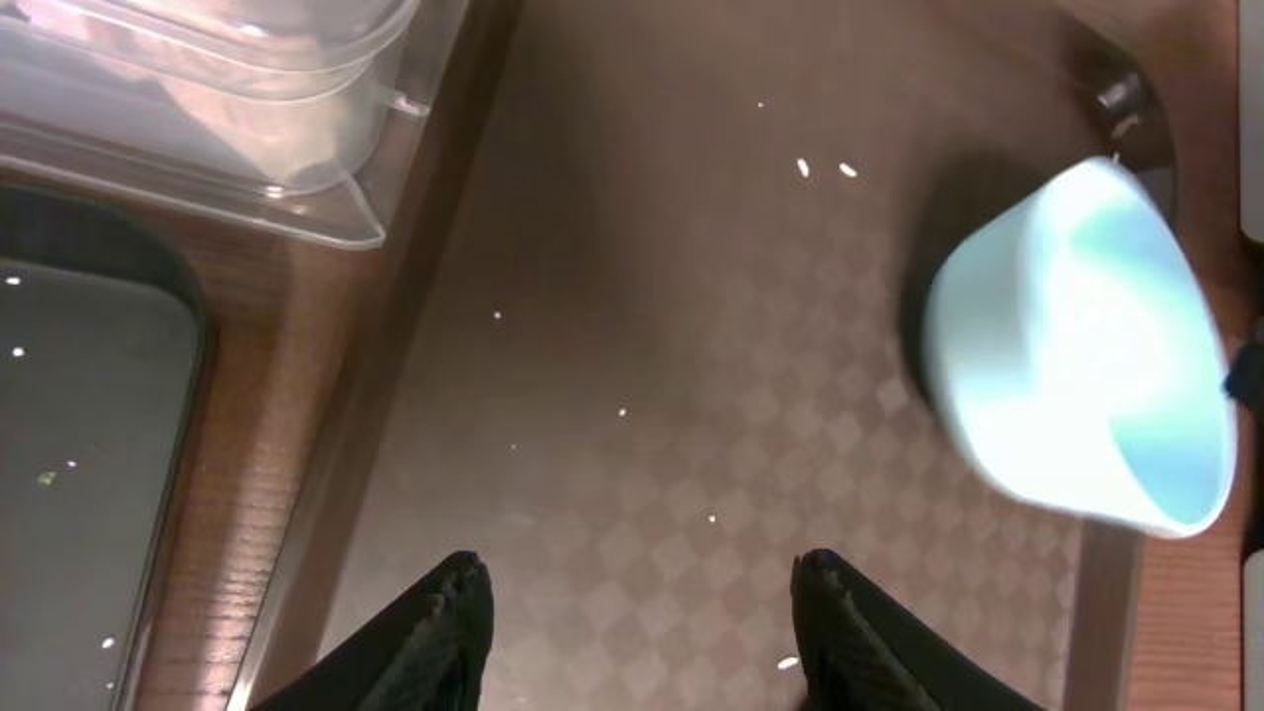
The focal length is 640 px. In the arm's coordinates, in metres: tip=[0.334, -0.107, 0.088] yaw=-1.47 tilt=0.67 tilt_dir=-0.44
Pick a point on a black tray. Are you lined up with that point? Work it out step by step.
Black tray: pixel (103, 307)
Going straight down, the gripper lands at: (506, 507)
Gap right in the picture ≈ -0.098 m
Gap up in the picture ≈ 0.050 m
Picture right, in the arm's axes = (cos(yaw), sin(yaw)) = (cos(-1.47), sin(-1.47)) = (0.101, -0.995)
Picture up, in the arm's axes = (-sin(yaw), cos(yaw)) = (0.995, 0.101)
Move = gap right × picture right + gap up × picture up = -0.098 × (0.101, -0.995) + 0.050 × (0.995, 0.101) = (0.040, 0.103) m
Goal = tip + move = (0.334, -0.107) + (0.040, 0.103) = (0.374, -0.004) m
Length of the move = √(0.040² + 0.103²) = 0.110 m
Lined up (within 0.02 m)? 0.110 ≥ 0.02, so no
